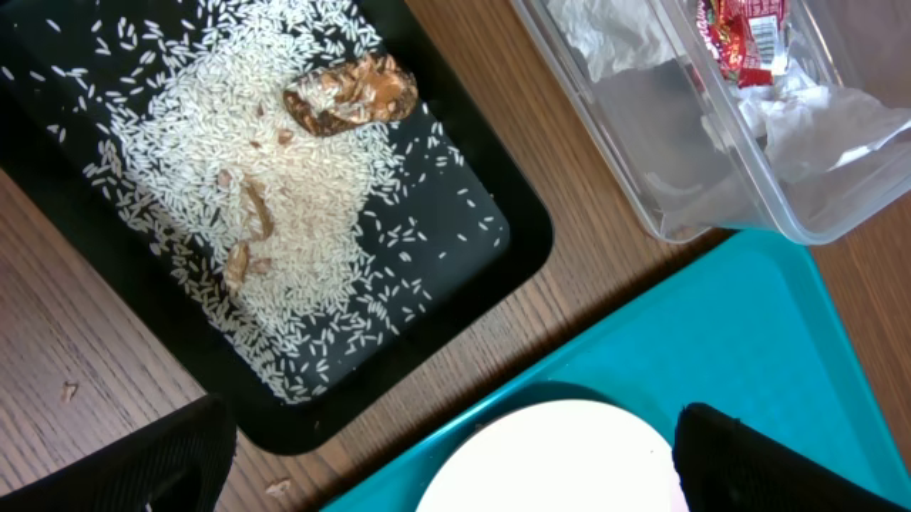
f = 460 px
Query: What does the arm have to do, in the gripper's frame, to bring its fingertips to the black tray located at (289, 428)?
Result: Left by 0.088 m, down by 0.115 m and forward by 0.106 m.
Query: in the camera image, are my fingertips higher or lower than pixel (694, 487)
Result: Higher.
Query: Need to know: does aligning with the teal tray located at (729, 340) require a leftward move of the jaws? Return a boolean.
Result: False
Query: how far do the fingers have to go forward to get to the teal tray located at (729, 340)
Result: 0.190 m.
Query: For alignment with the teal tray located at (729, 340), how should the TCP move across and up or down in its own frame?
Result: Right by 0.189 m and down by 0.119 m.
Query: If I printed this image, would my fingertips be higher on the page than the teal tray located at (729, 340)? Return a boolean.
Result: False.
